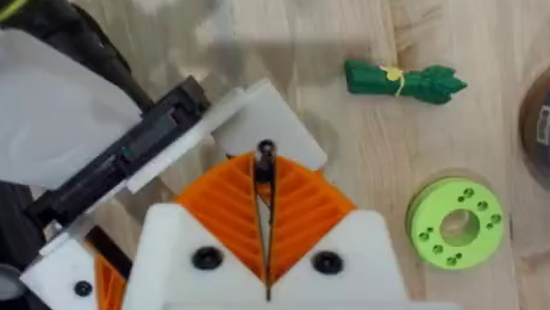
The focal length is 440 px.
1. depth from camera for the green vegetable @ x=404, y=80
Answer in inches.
15 in.
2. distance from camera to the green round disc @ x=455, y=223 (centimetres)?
Roughly 43 cm from the viewpoint.
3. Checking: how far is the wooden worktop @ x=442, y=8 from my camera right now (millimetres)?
391 mm, roughly.
